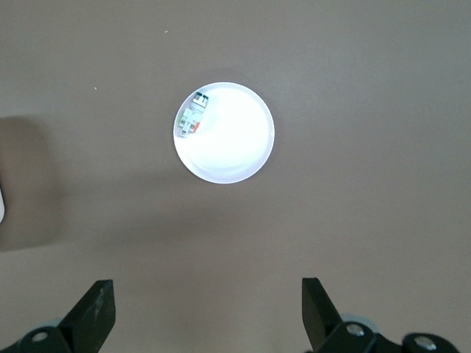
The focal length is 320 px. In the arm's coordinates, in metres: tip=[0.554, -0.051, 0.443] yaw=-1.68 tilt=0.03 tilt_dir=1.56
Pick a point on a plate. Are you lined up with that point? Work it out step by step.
Plate: at (230, 146)
Going straight down, the gripper lands at: (229, 172)
Error right in the image ≈ 0.003 m
Error up in the image ≈ 0.049 m
Image right, in the arm's axes = (cos(yaw), sin(yaw)) = (cos(-1.68), sin(-1.68)) = (-0.109, -0.994)
Image up, in the arm's axes = (-sin(yaw), cos(yaw)) = (0.994, -0.109)
Move = error right · image right + error up · image up = 0.003 · (-0.109, -0.994) + 0.049 · (0.994, -0.109) = (0.048, -0.008) m
Goal = tip + move = (0.554, -0.051) + (0.048, -0.008) = (0.602, -0.059) m
Distance to move = √(0.048² + (-0.008)²) = 0.049 m
Lined up (within 0.02 m)? 0.049 ≥ 0.02, so no
